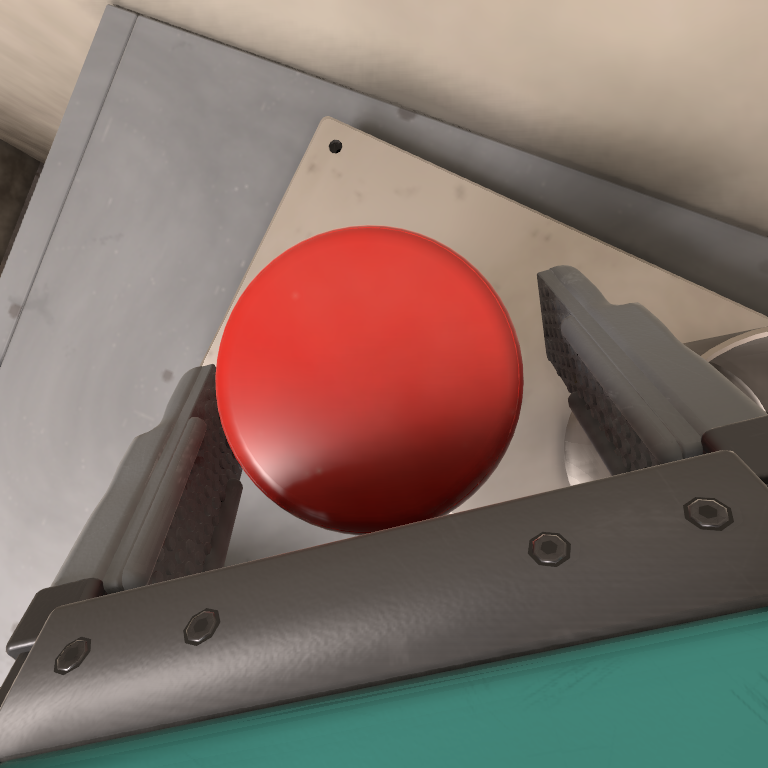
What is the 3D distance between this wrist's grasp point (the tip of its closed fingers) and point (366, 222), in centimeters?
15.1

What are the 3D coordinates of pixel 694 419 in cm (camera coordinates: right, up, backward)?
(4.9, -0.6, -8.1)

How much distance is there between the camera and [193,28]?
329 millimetres

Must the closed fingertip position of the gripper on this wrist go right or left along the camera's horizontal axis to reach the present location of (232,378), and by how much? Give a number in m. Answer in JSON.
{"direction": "left", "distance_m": 0.030}

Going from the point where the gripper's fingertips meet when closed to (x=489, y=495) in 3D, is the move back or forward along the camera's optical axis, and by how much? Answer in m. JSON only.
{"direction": "forward", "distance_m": 0.117}

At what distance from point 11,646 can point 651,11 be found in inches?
10.05

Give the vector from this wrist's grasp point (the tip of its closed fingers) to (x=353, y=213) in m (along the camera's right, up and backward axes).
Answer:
(-0.016, 0.086, -0.128)

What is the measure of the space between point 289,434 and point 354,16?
0.798 feet

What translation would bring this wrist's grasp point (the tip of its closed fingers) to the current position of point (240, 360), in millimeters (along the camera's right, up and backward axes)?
(-29, -3, 49)

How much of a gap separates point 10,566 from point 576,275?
39.0 cm

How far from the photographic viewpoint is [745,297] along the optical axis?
0.956ft

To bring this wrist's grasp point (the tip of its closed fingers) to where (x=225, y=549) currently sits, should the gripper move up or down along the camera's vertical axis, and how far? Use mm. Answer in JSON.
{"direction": "down", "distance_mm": 47}

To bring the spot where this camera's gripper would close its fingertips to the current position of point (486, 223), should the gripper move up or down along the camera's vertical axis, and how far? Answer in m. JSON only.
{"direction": "up", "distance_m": 0.078}

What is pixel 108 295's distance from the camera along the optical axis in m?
0.33

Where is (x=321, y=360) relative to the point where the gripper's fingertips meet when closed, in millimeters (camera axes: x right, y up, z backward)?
(-12, -3, 51)

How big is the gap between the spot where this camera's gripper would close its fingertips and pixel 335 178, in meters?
0.17

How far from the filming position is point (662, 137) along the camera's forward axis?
24.8 cm

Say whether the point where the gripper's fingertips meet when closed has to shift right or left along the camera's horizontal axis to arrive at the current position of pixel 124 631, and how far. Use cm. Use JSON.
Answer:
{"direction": "left", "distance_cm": 3.3}

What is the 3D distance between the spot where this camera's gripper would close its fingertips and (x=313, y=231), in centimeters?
15.6

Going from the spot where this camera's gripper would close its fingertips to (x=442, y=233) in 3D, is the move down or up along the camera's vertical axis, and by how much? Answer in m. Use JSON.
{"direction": "up", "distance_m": 0.073}
